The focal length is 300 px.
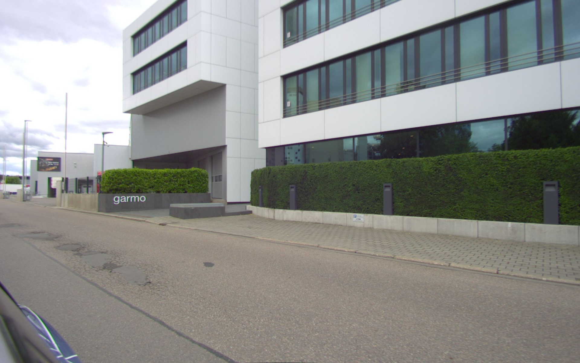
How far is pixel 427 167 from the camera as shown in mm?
8965

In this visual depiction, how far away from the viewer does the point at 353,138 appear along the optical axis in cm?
1307

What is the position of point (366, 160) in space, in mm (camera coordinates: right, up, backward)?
(2804, 684, -10434)

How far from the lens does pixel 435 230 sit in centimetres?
869

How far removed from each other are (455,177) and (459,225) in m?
1.29

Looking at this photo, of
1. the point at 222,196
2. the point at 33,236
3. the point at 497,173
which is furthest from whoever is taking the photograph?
the point at 222,196

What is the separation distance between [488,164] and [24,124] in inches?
1877

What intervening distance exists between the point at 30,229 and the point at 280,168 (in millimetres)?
9917

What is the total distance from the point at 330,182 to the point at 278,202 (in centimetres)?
275

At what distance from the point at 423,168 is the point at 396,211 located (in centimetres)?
153

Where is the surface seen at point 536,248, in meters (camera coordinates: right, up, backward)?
(5.51, -1.45, -6.62)

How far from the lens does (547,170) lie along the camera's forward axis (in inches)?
283

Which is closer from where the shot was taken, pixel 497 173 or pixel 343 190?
pixel 497 173

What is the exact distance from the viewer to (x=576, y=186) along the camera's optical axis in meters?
6.86

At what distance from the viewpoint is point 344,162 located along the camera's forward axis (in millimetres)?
10959

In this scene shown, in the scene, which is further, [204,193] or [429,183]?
[204,193]

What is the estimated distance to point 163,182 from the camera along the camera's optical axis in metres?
19.3

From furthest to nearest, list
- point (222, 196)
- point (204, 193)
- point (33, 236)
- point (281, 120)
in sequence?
point (222, 196) > point (204, 193) > point (281, 120) > point (33, 236)

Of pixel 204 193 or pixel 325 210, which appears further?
pixel 204 193

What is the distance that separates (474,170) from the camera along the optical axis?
320 inches

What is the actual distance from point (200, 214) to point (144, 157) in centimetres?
1864

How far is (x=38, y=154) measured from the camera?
213 feet

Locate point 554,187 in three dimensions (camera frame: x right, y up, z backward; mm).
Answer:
(6324, -162, -7092)
